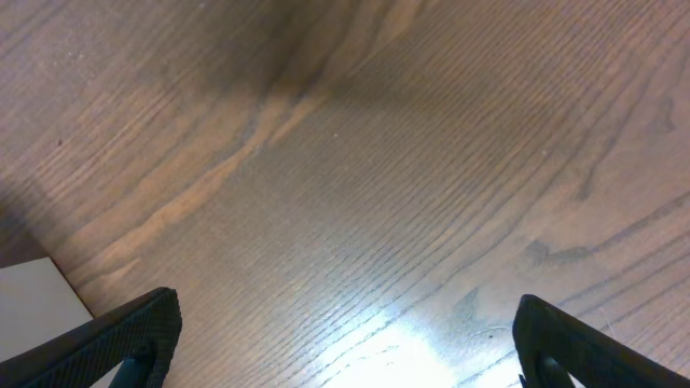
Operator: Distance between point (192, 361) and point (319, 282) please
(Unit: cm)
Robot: 12.1 cm
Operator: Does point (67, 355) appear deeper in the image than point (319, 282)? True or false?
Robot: False
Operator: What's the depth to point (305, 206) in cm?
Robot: 26.7 cm
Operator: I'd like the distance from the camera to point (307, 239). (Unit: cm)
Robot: 26.8 cm
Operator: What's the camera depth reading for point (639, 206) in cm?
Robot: 25.2 cm
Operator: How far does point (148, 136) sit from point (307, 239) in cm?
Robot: 14.9 cm
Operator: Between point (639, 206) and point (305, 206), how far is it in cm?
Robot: 24.5 cm
